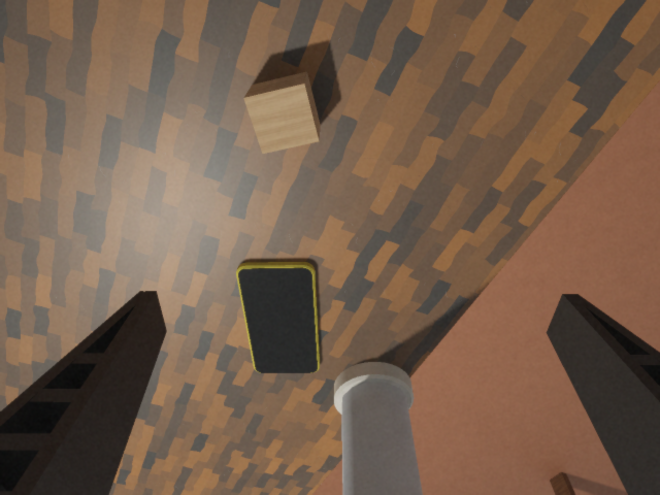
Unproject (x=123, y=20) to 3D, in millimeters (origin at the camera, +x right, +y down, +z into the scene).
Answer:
(-136, -149, 281)

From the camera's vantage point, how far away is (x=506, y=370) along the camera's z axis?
1.836m

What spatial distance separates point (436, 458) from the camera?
2.238 m

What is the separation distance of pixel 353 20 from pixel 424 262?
0.210 meters

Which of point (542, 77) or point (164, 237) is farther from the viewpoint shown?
point (164, 237)

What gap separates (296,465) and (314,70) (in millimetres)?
521

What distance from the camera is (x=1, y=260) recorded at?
39.6cm

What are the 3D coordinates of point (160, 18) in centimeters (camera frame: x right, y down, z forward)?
(-11.1, -15.0, 28.0)

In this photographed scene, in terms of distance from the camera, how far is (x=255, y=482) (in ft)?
2.043

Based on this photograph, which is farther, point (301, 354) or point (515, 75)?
point (301, 354)

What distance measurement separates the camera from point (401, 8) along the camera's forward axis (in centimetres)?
27.6

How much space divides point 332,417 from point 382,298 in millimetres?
201

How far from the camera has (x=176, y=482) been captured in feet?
2.050

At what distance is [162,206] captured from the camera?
0.362 m

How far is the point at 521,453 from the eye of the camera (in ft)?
7.228

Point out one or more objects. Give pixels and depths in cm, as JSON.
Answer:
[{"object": "phone", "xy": [281, 316], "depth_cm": 42.1}, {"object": "block", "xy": [284, 112], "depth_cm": 28.3}]

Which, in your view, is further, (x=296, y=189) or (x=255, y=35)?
(x=296, y=189)

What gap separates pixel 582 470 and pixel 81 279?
8.949ft
